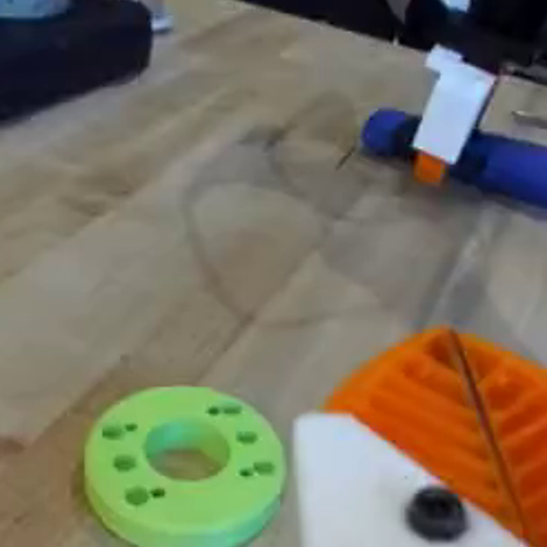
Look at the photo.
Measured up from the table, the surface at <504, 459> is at 21 centimetres.
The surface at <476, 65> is 11 centimetres above the table.
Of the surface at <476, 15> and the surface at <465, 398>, the surface at <476, 15> is lower.
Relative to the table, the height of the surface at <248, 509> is 2 centimetres.
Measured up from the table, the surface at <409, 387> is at 21 centimetres.
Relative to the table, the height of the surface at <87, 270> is 0 centimetres.
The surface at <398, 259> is 0 centimetres above the table.
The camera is 28 centimetres above the table.
